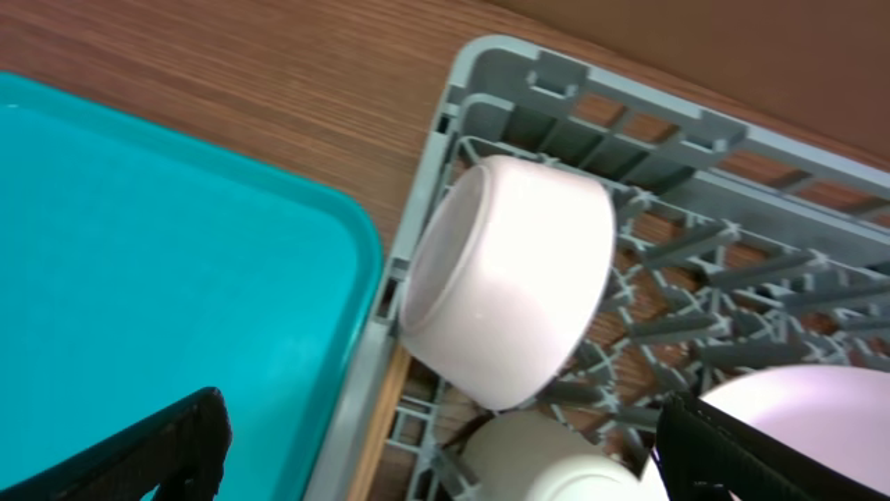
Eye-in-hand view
How far away from the fingertips is the grey rack at (x=518, y=89)? Roughly is fine. Approximately 215 mm
Would moving the gripper 200 mm in its pointing direction leave it still before the white cup at (x=508, y=273)? No
Is the white cup at (x=508, y=273) found on the right side of the jaws from the camera's view? Yes
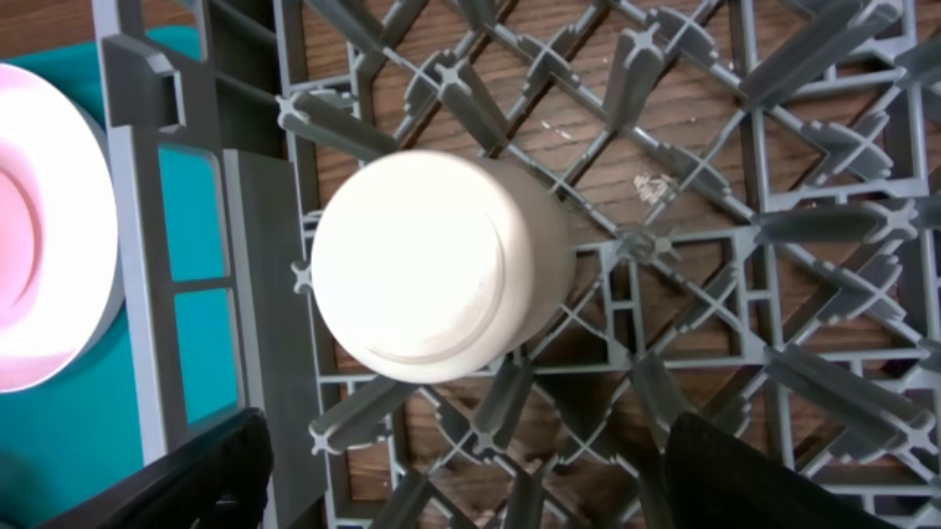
How far away from the fingertips is the white cup at (x=443, y=256)? Roughly is fine. Approximately 39 mm
Would moving the gripper 300 mm in its pointing direction leave it still before the teal tray at (x=69, y=431)? No
Is the pale pink plate at (x=61, y=271) found on the right side of the jaws from the camera's view? No
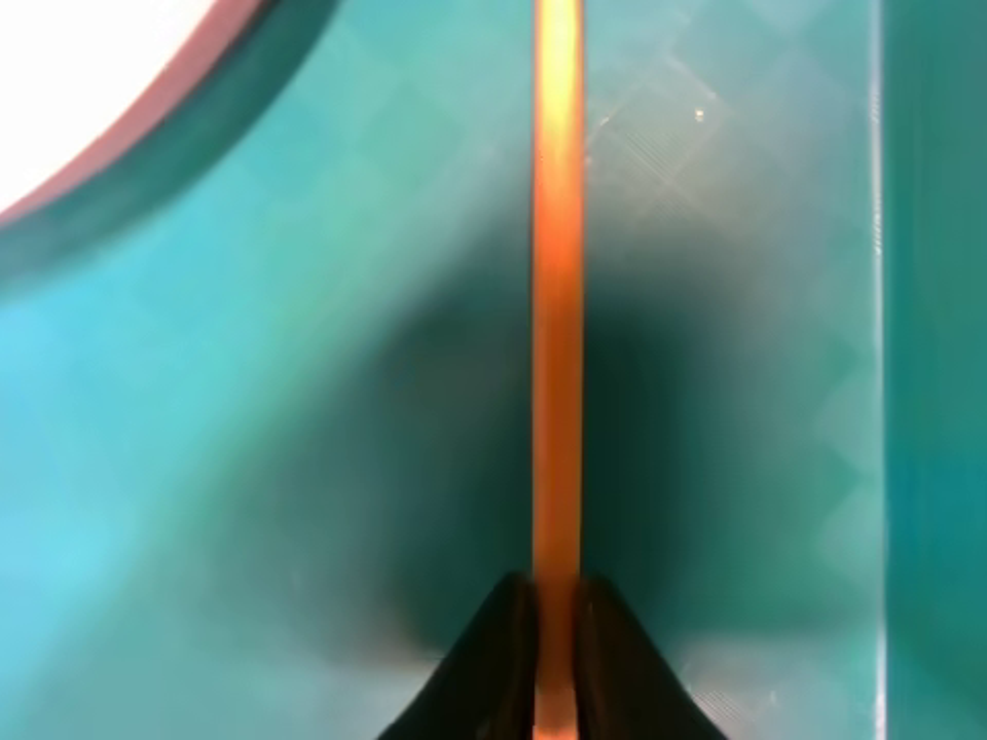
How far away from the fingertips is the teal tray at (x=214, y=358)? Roughly is fine. Approximately 63 mm
